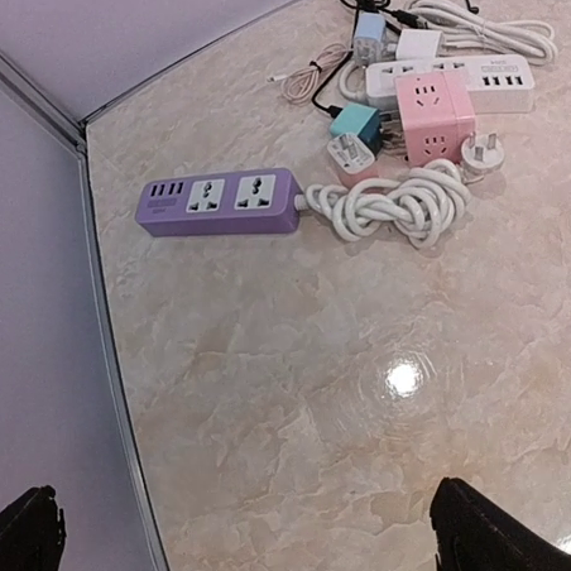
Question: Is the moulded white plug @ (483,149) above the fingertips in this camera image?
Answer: Yes.

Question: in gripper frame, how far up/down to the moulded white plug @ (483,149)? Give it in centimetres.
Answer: Up by 5.7 cm.

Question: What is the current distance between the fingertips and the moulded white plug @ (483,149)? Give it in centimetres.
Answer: 30.1 cm.

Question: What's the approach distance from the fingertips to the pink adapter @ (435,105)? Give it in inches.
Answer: 10.7 in.

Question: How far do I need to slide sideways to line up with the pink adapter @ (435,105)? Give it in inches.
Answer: Right by 6.0 in.

